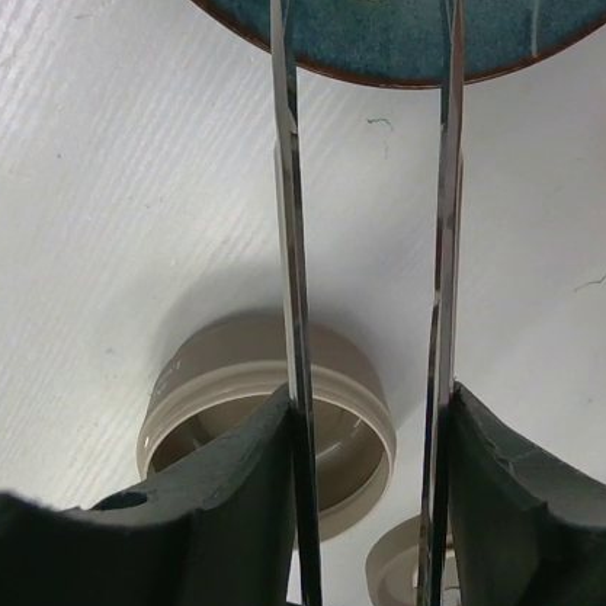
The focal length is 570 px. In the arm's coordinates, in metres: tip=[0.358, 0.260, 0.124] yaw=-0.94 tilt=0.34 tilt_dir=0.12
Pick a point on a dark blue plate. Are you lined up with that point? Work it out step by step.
Dark blue plate: at (371, 42)
Spot straight below the gripper: (328, 219)
Error right in the picture ≈ 0.014 m
Error up in the picture ≈ 0.072 m
Picture right, in the arm's axes = (cos(yaw), sin(yaw)) = (cos(-0.94), sin(-0.94)) = (0.590, -0.808)
Picture up, in the arm's axes = (-sin(yaw), cos(yaw)) = (0.808, 0.590)
Move = error right × picture right + error up × picture up = 0.014 × (0.590, -0.808) + 0.072 × (0.808, 0.590) = (0.066, 0.031) m
New position = tip + move = (0.358, 0.260) + (0.066, 0.031) = (0.424, 0.291) m
Length of the move = √(0.066² + 0.031²) = 0.073 m
Lined up (within 0.02 m)? 0.073 ≥ 0.02, so no
